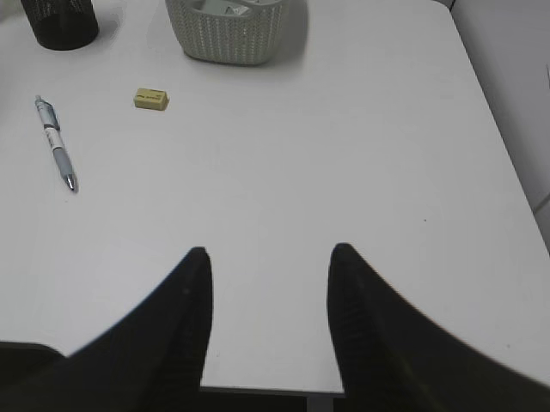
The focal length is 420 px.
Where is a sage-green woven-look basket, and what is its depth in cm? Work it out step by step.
Position in the image: (237, 32)
Edge pixels: (174, 32), (282, 32)
Size in pixels = 282 - 174 = 108 px
True size ≈ 12.8 cm
Depth = focal length × true size / size in pixels = 420 × 12.8 / 108 = 49.8 cm
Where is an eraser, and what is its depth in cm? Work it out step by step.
Position in the image: (148, 99)
Edge pixels: (134, 97), (167, 101)
Size in pixels = √((167 - 134)² + (101 - 97)²) = 33 px
True size ≈ 3.6 cm
Depth = focal length × true size / size in pixels = 420 × 3.6 / 33 = 45.8 cm
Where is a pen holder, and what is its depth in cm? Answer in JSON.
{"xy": [64, 25], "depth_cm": 50.8}
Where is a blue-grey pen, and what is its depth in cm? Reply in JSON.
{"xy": [46, 112], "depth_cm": 45.0}
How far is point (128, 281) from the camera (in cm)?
34.8
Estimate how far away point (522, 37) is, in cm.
49.5
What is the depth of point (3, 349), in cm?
31.2
